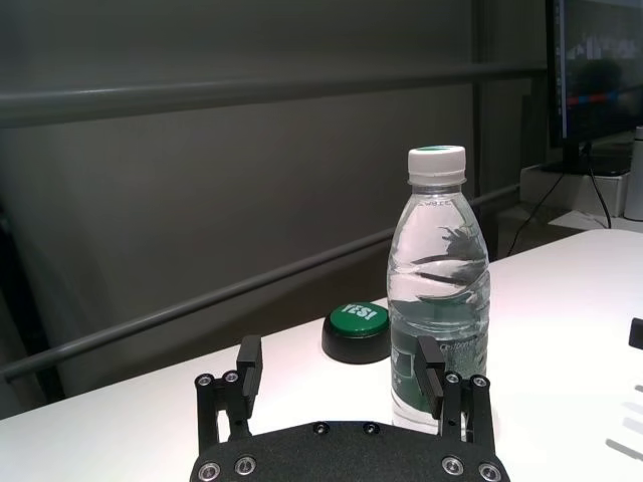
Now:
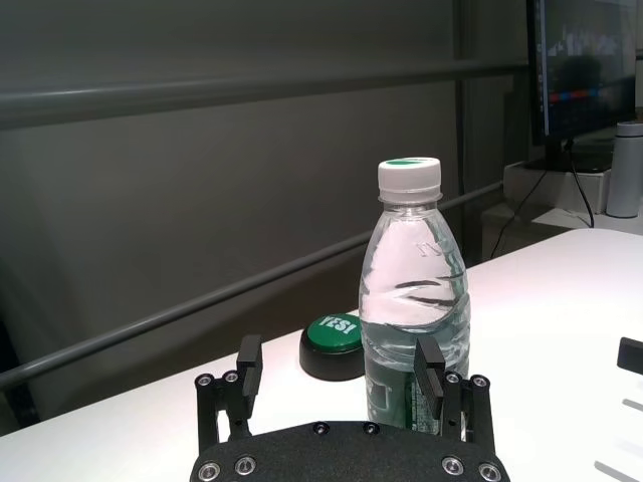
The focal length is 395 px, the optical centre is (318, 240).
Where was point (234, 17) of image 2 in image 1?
[259, 20]
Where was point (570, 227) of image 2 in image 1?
[586, 229]
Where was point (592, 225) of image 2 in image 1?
[609, 227]
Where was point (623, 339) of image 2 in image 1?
[634, 320]
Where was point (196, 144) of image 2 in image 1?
[220, 141]
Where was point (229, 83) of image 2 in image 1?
[256, 83]
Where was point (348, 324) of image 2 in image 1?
[369, 311]
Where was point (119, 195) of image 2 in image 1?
[146, 189]
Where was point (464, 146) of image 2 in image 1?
[481, 148]
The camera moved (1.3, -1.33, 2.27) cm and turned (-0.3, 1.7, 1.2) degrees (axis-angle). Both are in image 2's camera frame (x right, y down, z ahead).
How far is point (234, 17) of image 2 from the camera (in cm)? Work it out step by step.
Same point in image 1: (259, 20)
Lens distortion: small
Corrected for the turn = (259, 20) rotated by (0.3, -1.7, -1.2) degrees = (242, 18)
Disparity in x = 242 - 234 = 8 px, too small to triangulate
Depth ≈ 81.0 cm
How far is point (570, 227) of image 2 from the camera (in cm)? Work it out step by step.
Same point in image 1: (586, 229)
Lens distortion: small
Corrected for the turn = (586, 229) rotated by (0.3, -1.7, -1.2) degrees = (569, 222)
Disparity in y = 222 - 227 = -5 px, too small to triangulate
Depth ≈ 93.2 cm
